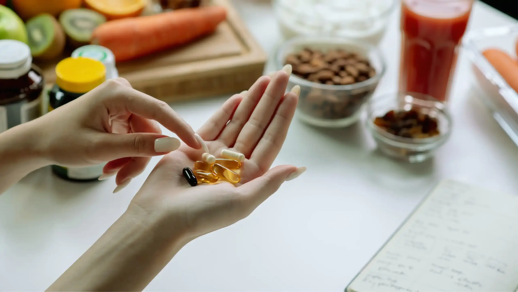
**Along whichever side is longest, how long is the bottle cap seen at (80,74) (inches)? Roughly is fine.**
2 in.

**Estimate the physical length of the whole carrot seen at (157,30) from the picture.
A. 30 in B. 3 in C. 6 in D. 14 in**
C.

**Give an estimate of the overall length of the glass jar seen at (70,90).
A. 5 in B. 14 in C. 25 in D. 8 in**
A.

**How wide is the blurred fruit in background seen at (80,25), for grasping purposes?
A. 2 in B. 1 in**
A.

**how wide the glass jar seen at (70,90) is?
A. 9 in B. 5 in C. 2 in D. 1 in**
C.

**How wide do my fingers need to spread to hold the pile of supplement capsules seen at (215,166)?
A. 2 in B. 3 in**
A.

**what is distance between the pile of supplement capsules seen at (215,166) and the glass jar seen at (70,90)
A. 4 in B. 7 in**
B.

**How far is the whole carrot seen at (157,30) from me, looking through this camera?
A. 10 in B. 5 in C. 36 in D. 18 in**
C.

